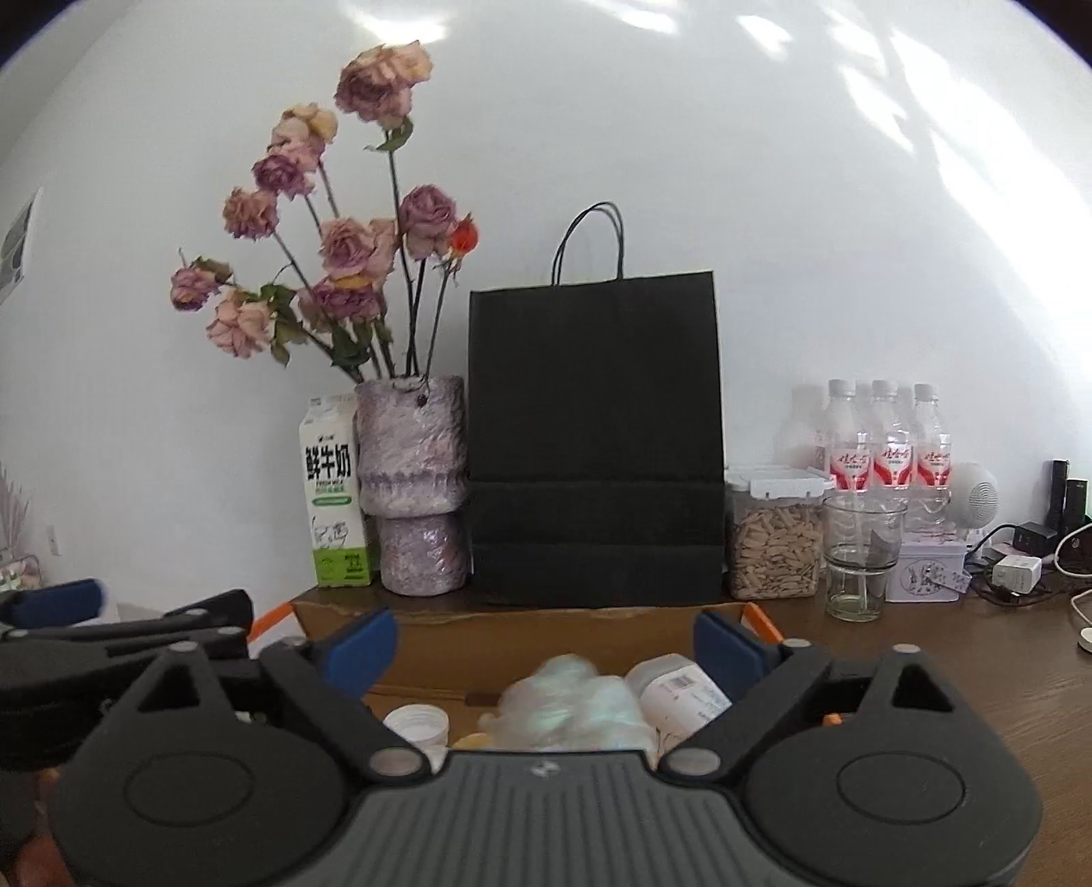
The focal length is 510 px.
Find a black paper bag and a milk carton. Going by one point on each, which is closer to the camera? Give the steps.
Black paper bag: at (594, 444), depth ≈ 49.2 cm
Milk carton: at (335, 495), depth ≈ 57.3 cm
Comparison: 49.2 < 57.3
Closer to the camera: black paper bag
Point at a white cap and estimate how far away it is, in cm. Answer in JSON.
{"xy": [417, 724], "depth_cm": 28.3}
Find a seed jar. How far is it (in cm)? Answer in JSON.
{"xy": [775, 543], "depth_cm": 46.8}
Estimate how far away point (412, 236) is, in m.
0.42
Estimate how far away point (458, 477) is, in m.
0.55
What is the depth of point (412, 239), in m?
0.43
